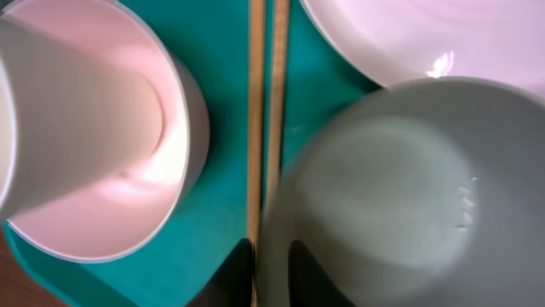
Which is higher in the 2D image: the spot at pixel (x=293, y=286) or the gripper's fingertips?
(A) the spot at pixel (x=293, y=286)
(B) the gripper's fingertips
B
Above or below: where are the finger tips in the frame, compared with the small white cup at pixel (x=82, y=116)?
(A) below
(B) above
A
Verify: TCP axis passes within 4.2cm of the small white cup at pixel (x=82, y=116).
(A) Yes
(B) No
B
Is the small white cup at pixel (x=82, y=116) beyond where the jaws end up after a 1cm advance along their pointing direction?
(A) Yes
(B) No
A
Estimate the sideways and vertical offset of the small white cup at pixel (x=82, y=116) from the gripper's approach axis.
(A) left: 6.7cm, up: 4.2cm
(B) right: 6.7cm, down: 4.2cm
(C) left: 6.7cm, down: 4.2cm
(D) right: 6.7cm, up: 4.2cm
A
